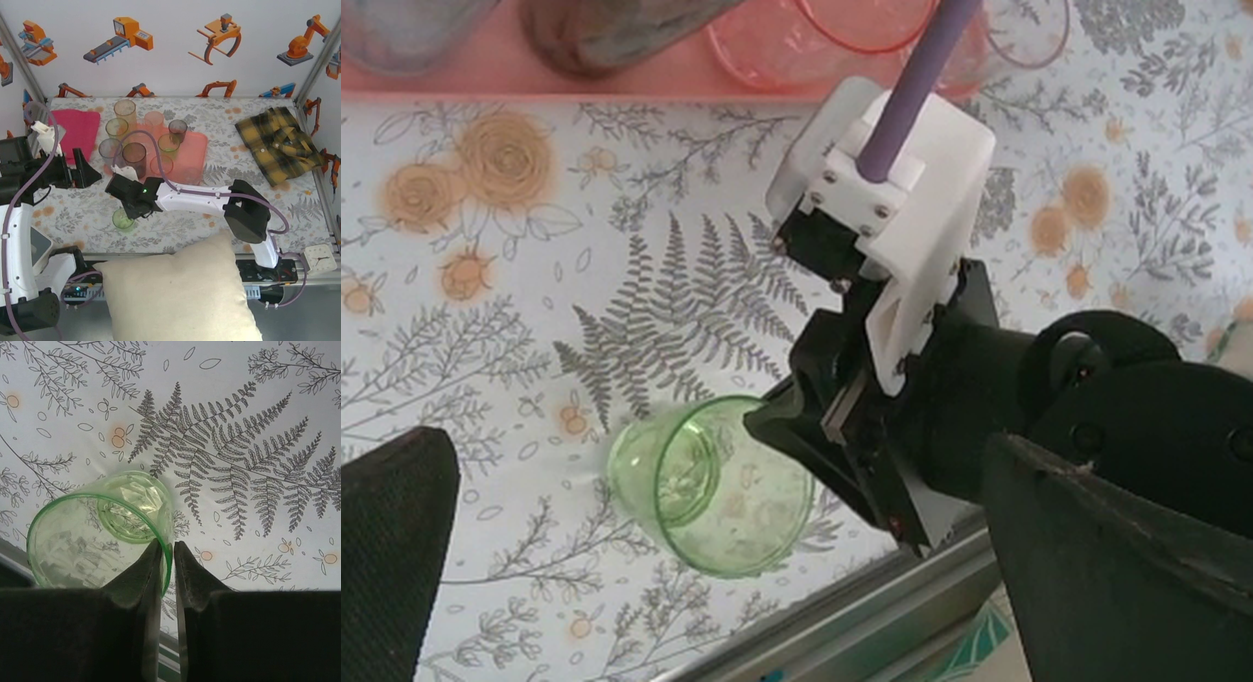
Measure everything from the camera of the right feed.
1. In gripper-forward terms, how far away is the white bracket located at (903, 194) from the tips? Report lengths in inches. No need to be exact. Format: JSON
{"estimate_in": 3}
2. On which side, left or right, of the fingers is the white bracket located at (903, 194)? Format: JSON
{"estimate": "right"}
